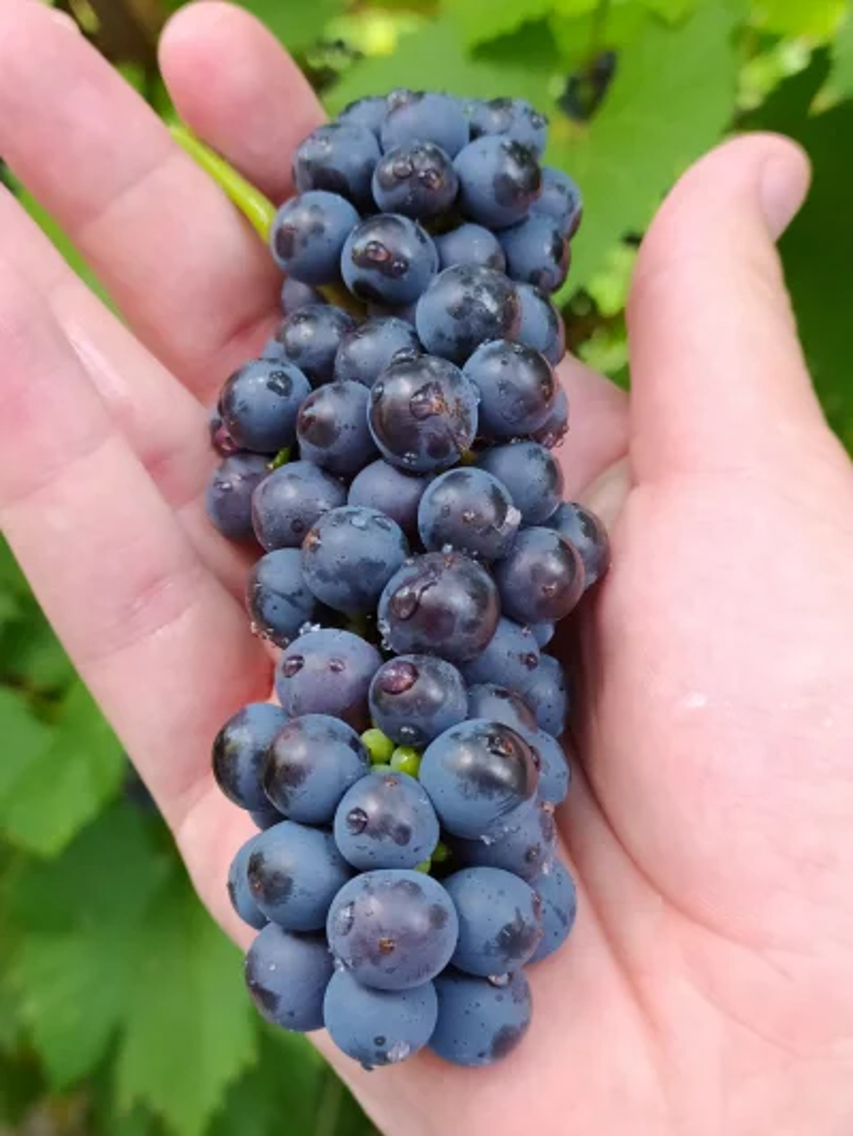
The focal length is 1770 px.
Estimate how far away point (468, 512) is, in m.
0.232
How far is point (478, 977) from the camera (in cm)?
22.8
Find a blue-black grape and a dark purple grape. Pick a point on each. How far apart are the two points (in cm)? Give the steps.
Blue-black grape: at (393, 928), depth ≈ 21.1 cm
Dark purple grape: at (440, 608), depth ≈ 22.4 cm
Gap across the image ≈ 3.8 cm
Depth gap = 22.4 - 21.1 = 1.3 cm
Straight-line distance = √(gap across the image² + depth gap²) = √(3.8² + 1.3²) = 4.0 cm
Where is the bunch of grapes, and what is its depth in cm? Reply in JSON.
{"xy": [406, 585], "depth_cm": 22.8}
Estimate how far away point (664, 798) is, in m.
0.258
